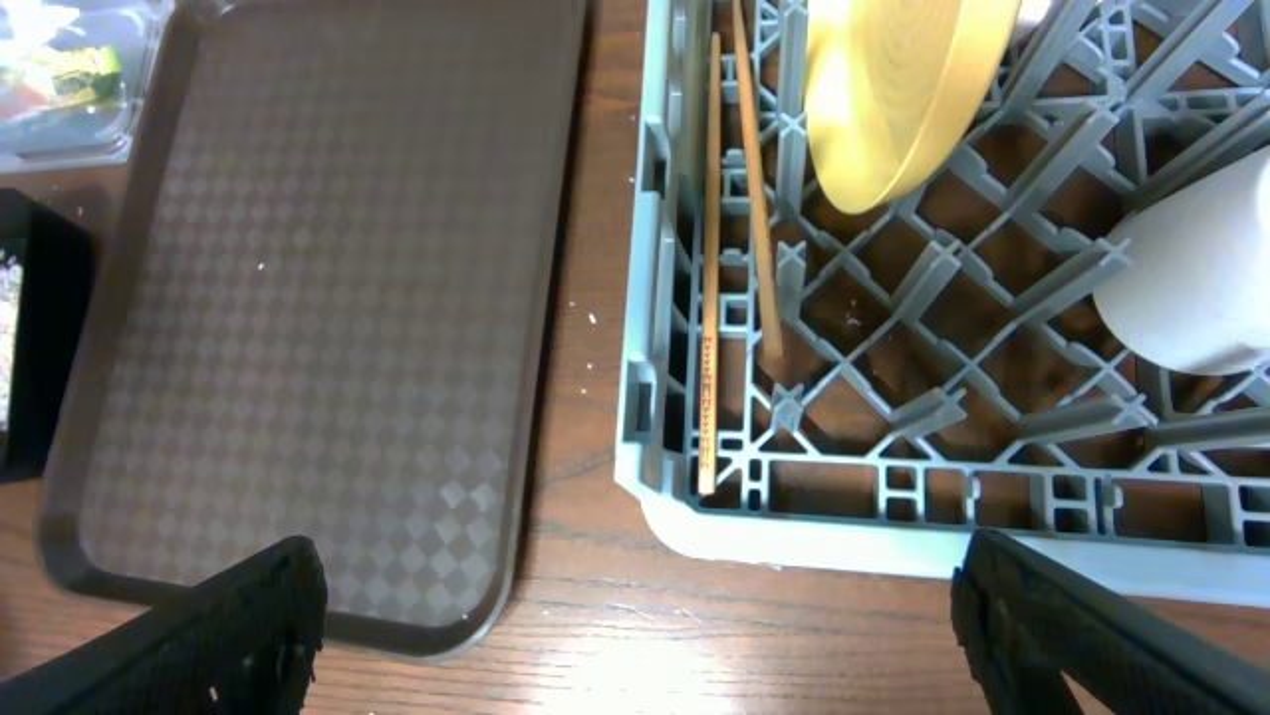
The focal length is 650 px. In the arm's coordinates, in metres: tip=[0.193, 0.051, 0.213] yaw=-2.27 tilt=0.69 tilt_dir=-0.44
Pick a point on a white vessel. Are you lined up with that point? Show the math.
White vessel: at (1191, 279)
Spot straight below the gripper: (722, 537)
Error right in the image ≈ 0.173 m
Error up in the image ≈ 0.094 m
Image right, in the arm's axes = (cos(yaw), sin(yaw)) = (cos(-2.27), sin(-2.27)) = (-0.644, -0.765)
Image up, in the arm's axes = (-sin(yaw), cos(yaw)) = (0.765, -0.644)
Move = error right × image right + error up × image up = 0.173 × (-0.644, -0.765) + 0.094 × (0.765, -0.644) = (-0.040, -0.193) m
Target = tip + move = (0.193, 0.051) + (-0.040, -0.193) = (0.153, -0.142) m
Length of the move = √((-0.040)² + (-0.193)²) = 0.197 m
Lined up (within 0.02 m)? 0.197 ≥ 0.02, so no
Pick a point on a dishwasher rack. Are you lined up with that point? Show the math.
Dishwasher rack: at (913, 535)
Spot straight below the gripper: (722, 537)
Error right in the image ≈ 0.080 m
Error up in the image ≈ 0.002 m
Image right, in the arm's axes = (cos(yaw), sin(yaw)) = (cos(-2.27), sin(-2.27)) = (-0.644, -0.765)
Image up, in the arm's axes = (-sin(yaw), cos(yaw)) = (0.765, -0.644)
Move = error right × image right + error up × image up = 0.080 × (-0.644, -0.765) + 0.002 × (0.765, -0.644) = (-0.050, -0.062) m
Target = tip + move = (0.193, 0.051) + (-0.050, -0.062) = (0.143, -0.011) m
Length of the move = √((-0.050)² + (-0.062)²) = 0.080 m
Lined up (within 0.02 m)? 0.080 ≥ 0.02, so no
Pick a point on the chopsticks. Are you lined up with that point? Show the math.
Chopsticks: at (709, 298)
Spot straight below the gripper: (722, 537)
Error right in the image ≈ -0.004 m
Error up in the image ≈ 0.113 m
Image right, in the arm's axes = (cos(yaw), sin(yaw)) = (cos(-2.27), sin(-2.27)) = (-0.644, -0.765)
Image up, in the arm's axes = (-sin(yaw), cos(yaw)) = (0.765, -0.644)
Move = error right × image right + error up × image up = -0.004 × (-0.644, -0.765) + 0.113 × (0.765, -0.644) = (0.089, -0.070) m
Target = tip + move = (0.193, 0.051) + (0.089, -0.070) = (0.282, -0.019) m
Length of the move = √(0.089² + (-0.070)²) = 0.113 m
Lined up (within 0.02 m)? 0.113 ≥ 0.02, so no
